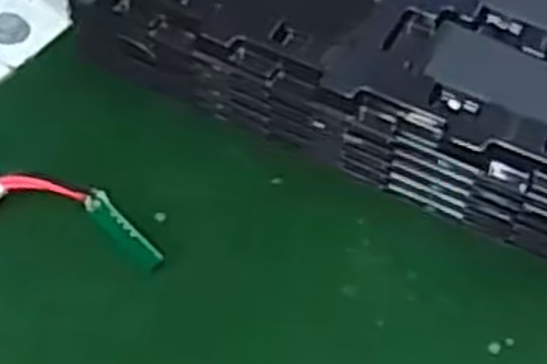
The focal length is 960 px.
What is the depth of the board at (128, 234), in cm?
39.4
